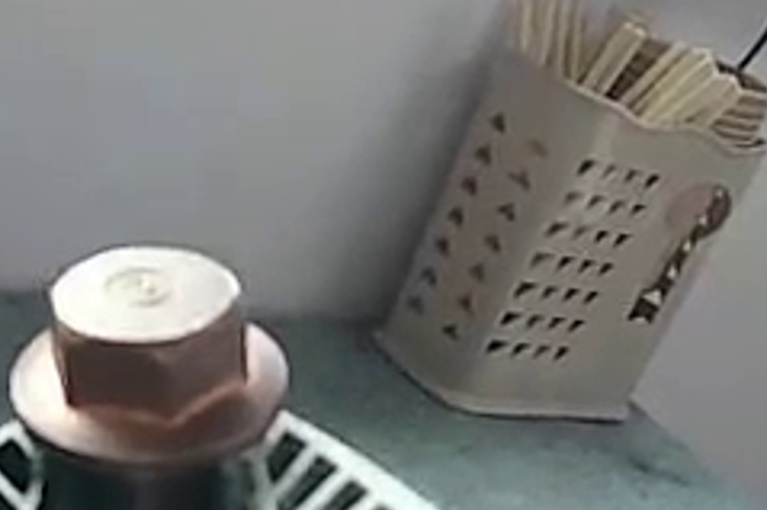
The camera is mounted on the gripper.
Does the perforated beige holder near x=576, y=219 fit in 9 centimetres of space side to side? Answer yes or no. No
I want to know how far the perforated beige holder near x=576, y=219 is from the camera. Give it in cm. 60.0 centimetres
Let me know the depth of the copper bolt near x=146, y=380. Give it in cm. 11.1 centimetres
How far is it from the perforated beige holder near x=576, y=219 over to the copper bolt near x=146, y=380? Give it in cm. 51.6 centimetres
